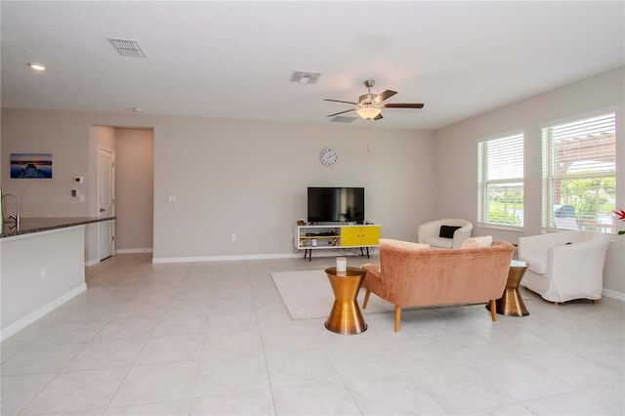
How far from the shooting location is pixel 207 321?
10.8ft

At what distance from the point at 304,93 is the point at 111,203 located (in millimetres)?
4795

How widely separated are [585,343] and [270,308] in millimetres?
2888

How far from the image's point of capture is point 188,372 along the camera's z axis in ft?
7.57

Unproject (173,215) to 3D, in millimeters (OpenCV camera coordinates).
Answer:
(-2622, 138, 6301)

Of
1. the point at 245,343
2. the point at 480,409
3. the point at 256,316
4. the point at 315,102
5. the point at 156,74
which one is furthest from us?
the point at 315,102

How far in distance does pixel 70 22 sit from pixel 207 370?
3.16 metres

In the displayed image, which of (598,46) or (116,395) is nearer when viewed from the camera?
(116,395)

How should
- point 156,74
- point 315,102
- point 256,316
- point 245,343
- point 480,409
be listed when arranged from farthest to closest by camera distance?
point 315,102 > point 156,74 > point 256,316 > point 245,343 > point 480,409

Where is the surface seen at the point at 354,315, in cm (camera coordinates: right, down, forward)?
(39, 98, 304)

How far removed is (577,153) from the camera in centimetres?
447

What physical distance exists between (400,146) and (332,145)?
5.25ft

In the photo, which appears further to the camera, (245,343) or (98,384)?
(245,343)

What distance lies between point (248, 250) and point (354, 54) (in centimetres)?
429

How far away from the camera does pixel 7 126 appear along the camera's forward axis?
5652 mm

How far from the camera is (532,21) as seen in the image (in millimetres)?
2953

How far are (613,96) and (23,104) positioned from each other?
27.9ft

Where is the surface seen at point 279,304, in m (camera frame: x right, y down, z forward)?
(-0.37, 1.10, 3.83)

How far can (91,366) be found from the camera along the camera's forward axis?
238 centimetres

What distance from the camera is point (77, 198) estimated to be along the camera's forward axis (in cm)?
593

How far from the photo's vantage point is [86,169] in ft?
19.4

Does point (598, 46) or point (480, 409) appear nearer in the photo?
point (480, 409)

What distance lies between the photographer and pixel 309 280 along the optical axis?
4.88 metres
